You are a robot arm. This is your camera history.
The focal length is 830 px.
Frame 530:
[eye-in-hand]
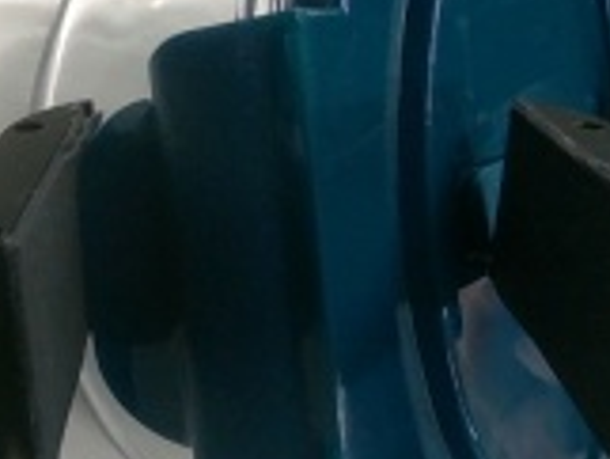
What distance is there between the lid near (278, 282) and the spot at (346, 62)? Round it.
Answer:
The Euclidean distance from the lid near (278, 282) to the spot at (346, 62) measures 2 cm.
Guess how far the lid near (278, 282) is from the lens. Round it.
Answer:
Looking through the camera, the lid near (278, 282) is about 8 cm away.
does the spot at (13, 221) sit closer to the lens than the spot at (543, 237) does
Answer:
yes
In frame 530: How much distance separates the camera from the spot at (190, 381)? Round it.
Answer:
The distance between the lens and the spot at (190, 381) is 9 cm.
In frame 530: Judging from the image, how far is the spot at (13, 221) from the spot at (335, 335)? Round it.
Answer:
The estimated distance from the spot at (335, 335) to the spot at (13, 221) is 3 cm.
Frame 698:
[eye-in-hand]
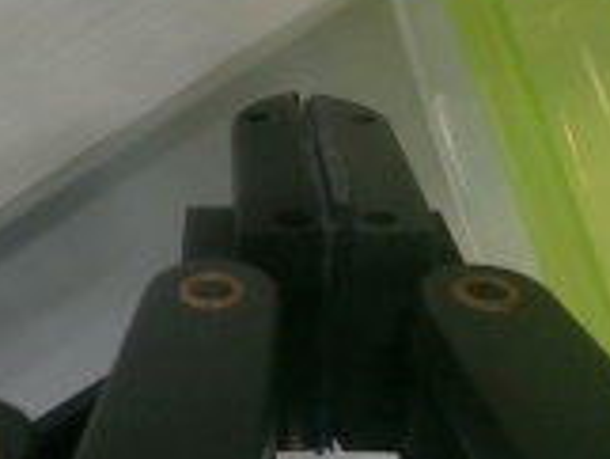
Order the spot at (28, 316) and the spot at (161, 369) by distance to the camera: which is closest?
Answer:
Comparing how far the spot at (28, 316) and the spot at (161, 369) are from the camera, the nearer is the spot at (161, 369).
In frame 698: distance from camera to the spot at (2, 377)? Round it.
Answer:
The image puts the spot at (2, 377) at a depth of 14 cm.
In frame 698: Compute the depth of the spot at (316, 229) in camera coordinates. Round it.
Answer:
The estimated depth of the spot at (316, 229) from the camera is 9 cm.
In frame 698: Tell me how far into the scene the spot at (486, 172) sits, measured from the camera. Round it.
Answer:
The distance between the camera and the spot at (486, 172) comes out to 15 cm.
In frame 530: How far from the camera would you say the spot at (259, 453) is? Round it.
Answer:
The camera is separated from the spot at (259, 453) by 9 cm.
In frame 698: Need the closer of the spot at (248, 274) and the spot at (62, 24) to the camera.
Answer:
From the camera's viewpoint, the closer of the spot at (248, 274) and the spot at (62, 24) is the spot at (248, 274).
